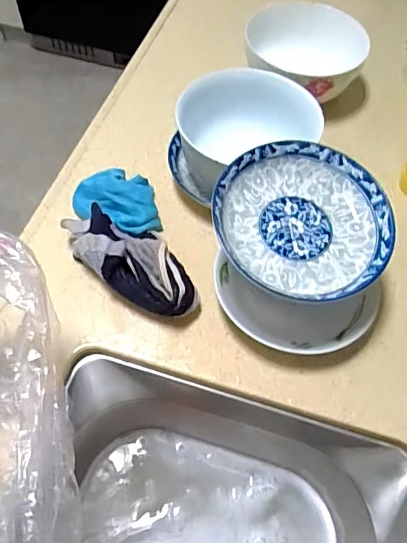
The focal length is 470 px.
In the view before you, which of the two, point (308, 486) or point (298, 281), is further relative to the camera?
point (308, 486)

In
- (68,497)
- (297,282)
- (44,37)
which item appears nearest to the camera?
(68,497)

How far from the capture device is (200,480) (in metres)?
0.583

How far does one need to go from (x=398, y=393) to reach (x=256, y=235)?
0.734 ft

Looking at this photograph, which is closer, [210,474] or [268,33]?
[210,474]

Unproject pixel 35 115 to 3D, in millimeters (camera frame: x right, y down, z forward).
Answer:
(-631, -586, 1777)

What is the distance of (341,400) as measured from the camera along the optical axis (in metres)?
0.488

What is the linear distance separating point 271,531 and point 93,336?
0.313 meters

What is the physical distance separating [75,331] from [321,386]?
272 millimetres

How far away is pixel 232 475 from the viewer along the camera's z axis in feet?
1.924

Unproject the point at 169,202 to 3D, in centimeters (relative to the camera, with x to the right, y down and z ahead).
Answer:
(-4.6, -9.2, 63.1)

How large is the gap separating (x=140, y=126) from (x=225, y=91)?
0.509 feet

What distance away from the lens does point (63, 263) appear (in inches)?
22.17

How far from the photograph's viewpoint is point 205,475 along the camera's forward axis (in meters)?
0.586

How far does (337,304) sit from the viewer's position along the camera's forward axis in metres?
0.530

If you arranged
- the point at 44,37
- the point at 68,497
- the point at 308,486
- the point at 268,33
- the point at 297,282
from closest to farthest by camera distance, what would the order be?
the point at 68,497
the point at 297,282
the point at 308,486
the point at 268,33
the point at 44,37

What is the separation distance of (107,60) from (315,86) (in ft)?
5.138

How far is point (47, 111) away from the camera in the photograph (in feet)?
5.890

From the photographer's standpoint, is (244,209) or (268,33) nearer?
(244,209)

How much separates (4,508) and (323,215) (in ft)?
1.312

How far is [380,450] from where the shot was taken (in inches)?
18.54

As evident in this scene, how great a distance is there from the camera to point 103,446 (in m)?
0.582

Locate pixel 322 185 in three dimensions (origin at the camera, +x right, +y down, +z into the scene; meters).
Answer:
(0.130, -0.094, 0.518)
